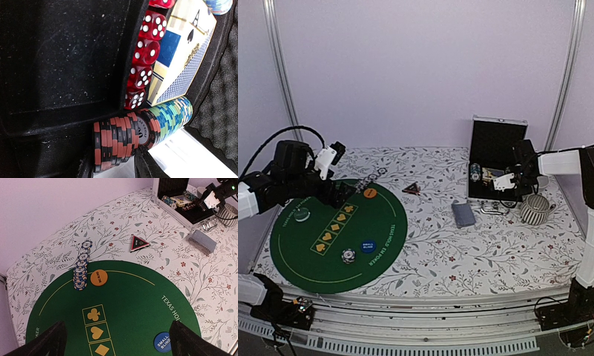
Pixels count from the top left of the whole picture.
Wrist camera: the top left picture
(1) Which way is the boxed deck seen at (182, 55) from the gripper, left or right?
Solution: right
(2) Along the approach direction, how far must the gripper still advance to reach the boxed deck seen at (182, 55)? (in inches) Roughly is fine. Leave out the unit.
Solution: 1
